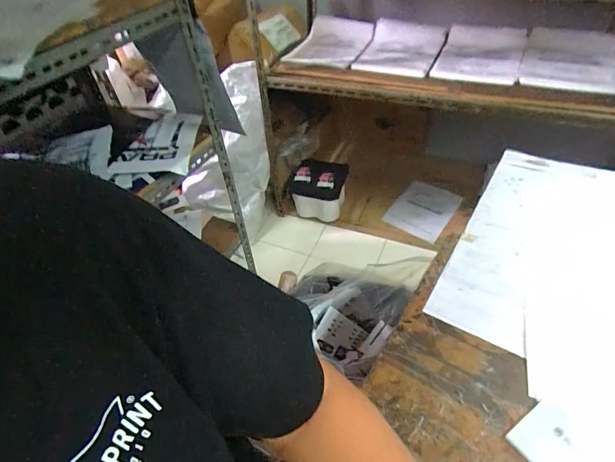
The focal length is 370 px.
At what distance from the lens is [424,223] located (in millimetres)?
1822

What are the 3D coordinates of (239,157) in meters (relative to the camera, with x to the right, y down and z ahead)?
(-0.285, -0.310, 1.558)

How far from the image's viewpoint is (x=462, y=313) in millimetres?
539

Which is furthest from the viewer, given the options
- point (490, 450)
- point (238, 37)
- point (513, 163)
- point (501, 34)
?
point (238, 37)

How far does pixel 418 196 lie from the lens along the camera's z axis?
1.985 metres

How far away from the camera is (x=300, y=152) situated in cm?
196.4

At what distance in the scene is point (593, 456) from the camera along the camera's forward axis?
39.5 cm

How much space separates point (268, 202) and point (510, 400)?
1.569 metres

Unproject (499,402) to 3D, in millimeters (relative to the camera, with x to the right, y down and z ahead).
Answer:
(231, 206, 445)

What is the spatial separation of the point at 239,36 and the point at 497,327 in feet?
5.049

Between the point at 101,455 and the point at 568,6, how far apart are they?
1.659 m

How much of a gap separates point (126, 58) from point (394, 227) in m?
1.391

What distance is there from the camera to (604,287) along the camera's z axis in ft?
1.817

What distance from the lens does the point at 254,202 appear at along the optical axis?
1694mm

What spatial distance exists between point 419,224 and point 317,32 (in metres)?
1.029

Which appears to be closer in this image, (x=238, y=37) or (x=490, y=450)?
(x=490, y=450)

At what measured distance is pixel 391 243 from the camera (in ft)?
5.705

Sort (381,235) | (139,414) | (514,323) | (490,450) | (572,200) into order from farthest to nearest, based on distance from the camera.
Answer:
1. (381,235)
2. (572,200)
3. (514,323)
4. (490,450)
5. (139,414)

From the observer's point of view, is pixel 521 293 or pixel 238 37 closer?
pixel 521 293

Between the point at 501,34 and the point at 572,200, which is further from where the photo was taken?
the point at 501,34

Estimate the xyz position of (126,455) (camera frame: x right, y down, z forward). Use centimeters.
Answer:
(-9.1, 11.3, 18.5)

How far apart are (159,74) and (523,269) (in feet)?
3.358

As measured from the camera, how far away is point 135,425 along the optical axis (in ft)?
0.633
